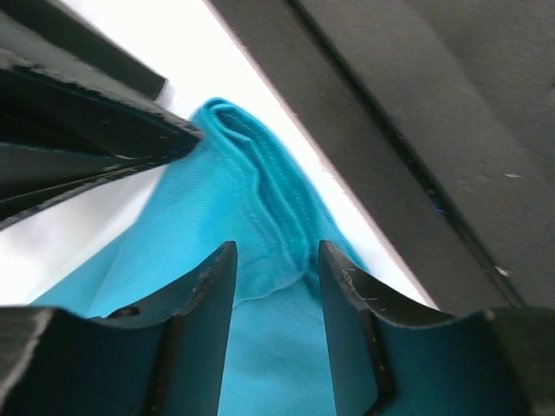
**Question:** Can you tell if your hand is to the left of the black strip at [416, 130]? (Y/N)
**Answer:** Y

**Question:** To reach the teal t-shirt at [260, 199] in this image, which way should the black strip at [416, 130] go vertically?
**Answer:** down

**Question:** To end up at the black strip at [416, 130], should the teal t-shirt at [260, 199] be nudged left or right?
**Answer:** right

